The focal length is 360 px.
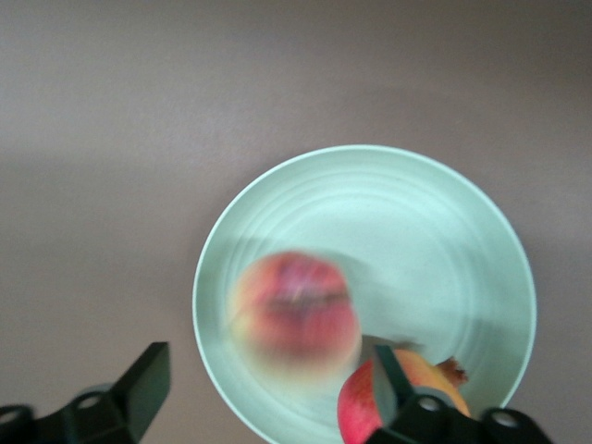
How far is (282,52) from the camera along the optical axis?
25.6 centimetres

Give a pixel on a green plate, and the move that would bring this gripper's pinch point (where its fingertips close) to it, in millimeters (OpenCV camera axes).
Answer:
(444, 232), offset (112, -53, 85)

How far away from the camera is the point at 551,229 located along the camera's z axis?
0.246 m

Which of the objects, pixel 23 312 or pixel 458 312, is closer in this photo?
pixel 458 312

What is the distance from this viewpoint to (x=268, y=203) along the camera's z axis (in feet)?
0.829

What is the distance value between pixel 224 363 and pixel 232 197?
124 millimetres

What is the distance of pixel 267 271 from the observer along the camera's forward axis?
0.823ft

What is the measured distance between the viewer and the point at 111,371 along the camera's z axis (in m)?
0.296

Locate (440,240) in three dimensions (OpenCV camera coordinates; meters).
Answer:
(0.100, 0.012, 0.250)

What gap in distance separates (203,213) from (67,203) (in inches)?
4.53

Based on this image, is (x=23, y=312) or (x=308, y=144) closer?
(x=308, y=144)

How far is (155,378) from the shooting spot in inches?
5.35

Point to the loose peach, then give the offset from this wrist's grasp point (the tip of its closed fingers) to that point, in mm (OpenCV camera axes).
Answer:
(294,315), offset (8, 2, 75)

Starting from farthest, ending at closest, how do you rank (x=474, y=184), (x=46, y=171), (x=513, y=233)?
(x=46, y=171) → (x=474, y=184) → (x=513, y=233)

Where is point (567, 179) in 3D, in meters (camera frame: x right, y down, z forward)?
(0.183, -0.030, 0.242)

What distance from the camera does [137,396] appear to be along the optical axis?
0.120m

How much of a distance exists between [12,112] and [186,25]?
0.159 metres

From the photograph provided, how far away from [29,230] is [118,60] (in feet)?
0.517

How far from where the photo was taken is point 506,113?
9.54 inches
